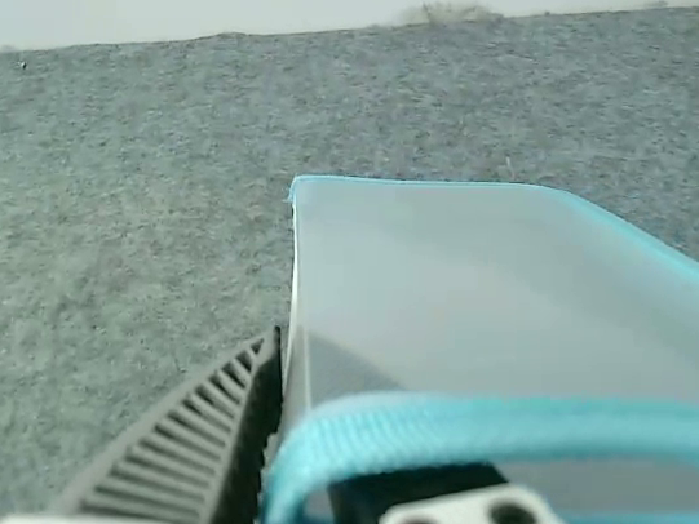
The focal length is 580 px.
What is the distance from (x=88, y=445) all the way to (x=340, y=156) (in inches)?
7.46

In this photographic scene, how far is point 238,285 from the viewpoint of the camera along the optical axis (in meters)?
0.261

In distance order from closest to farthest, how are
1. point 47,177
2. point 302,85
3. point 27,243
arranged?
point 27,243, point 47,177, point 302,85

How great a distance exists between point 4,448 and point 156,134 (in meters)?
0.195

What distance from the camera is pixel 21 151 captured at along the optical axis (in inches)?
13.31

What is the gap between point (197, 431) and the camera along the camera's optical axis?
0.096m

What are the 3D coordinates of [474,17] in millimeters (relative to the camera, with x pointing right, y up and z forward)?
(93, 181, 429)

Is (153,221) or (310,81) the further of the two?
(310,81)

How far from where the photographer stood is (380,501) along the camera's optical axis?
8.5 cm

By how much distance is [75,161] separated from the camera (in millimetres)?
329

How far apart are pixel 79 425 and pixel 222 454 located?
6.08 inches

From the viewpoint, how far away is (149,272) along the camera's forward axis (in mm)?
269

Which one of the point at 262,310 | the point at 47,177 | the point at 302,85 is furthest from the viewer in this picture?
the point at 302,85

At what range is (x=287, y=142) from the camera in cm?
33.4

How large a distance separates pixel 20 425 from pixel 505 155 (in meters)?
0.258

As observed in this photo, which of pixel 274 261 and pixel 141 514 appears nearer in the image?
pixel 141 514

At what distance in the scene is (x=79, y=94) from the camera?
0.378 meters

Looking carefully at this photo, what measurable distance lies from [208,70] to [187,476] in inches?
14.06

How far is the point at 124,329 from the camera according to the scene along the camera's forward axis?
0.810 ft

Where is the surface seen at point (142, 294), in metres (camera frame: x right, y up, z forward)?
(-0.092, -0.015, 0.260)

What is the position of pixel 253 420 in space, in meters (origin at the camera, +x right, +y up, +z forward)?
(-0.017, -0.028, 0.103)

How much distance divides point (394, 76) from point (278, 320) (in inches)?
8.14

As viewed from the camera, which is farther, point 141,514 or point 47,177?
point 47,177
